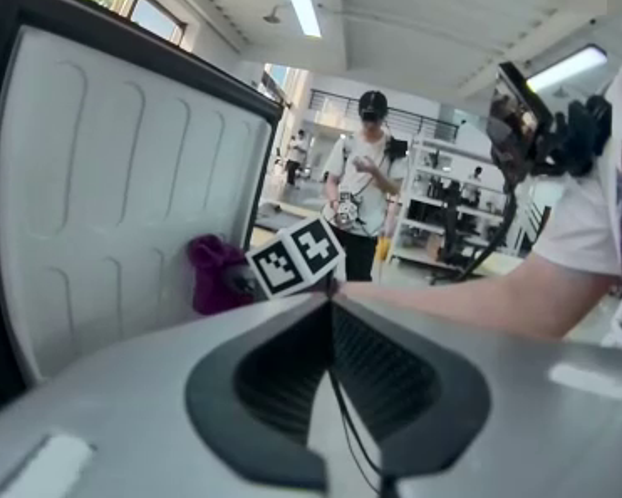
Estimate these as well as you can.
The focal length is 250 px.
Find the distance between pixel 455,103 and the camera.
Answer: 9.1 ft.
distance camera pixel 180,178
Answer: 0.8 ft.
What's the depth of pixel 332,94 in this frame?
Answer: 10.4 ft.
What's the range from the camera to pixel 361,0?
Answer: 5.1 ft.
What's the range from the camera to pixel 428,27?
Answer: 5.6 ft.
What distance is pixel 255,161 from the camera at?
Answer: 1.1 ft.
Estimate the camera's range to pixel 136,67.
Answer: 0.5 ft.
